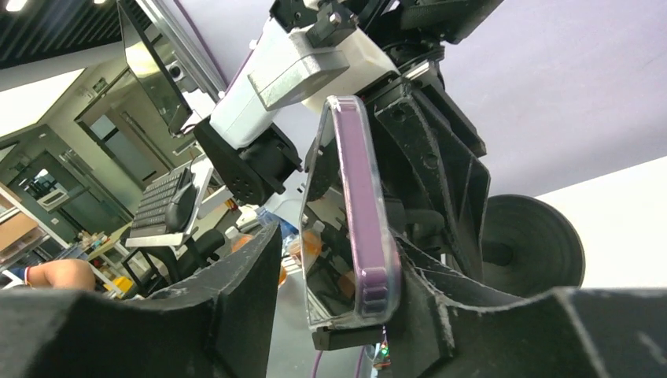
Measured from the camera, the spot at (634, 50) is 0.54 meters away.
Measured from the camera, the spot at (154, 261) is 2.75 meters away.
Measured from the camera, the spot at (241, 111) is 0.38 meters away.
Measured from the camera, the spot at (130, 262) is 2.81 meters away.
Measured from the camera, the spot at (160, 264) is 2.77 meters away.
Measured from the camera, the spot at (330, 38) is 0.17 meters away.
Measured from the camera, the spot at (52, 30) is 3.40 meters away.
